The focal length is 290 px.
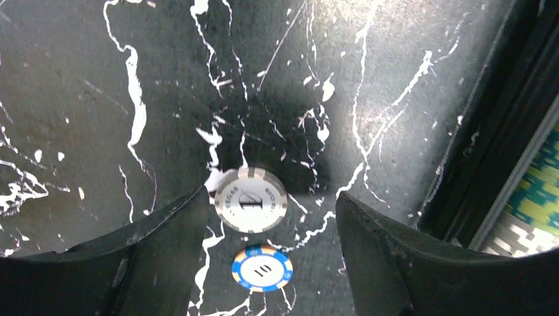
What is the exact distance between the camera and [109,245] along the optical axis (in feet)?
0.251

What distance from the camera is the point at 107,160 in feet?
0.498

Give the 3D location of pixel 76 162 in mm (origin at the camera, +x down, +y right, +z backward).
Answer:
(1, -107, -152)

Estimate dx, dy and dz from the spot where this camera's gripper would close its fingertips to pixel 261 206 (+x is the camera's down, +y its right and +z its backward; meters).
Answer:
(0.007, -0.005, -0.008)

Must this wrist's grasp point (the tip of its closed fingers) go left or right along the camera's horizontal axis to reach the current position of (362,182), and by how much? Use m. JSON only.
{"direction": "right", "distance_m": 0.051}

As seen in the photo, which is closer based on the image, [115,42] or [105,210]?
[115,42]

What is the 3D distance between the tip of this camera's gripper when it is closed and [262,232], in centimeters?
3.7

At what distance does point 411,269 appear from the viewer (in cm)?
6.4

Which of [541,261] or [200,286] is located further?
[200,286]

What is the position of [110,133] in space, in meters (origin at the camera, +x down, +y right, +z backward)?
(-0.014, -0.084, -0.145)

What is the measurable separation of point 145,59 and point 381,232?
12.1 centimetres

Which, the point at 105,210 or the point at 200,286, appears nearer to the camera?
the point at 105,210

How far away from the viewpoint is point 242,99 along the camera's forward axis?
0.137 metres

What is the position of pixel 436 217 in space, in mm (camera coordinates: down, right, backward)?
(33, 94, -164)

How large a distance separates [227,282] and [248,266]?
0.080 ft

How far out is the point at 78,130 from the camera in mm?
144

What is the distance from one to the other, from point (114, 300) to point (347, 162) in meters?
0.121

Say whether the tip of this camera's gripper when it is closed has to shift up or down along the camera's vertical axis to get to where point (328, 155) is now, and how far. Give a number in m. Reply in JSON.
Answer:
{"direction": "up", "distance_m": 0.020}

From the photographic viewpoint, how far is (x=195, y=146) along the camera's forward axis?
14.8 centimetres

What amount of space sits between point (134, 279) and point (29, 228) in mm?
155

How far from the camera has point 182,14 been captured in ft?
0.394

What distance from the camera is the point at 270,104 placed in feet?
0.454

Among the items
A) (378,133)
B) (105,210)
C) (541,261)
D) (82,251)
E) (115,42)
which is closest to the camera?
(541,261)

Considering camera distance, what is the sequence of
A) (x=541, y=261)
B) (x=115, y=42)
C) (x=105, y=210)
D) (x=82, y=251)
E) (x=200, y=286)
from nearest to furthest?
(x=541, y=261)
(x=82, y=251)
(x=115, y=42)
(x=105, y=210)
(x=200, y=286)

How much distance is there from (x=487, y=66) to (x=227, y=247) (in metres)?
0.170

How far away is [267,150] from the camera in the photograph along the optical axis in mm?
149

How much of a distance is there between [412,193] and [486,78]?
69 mm
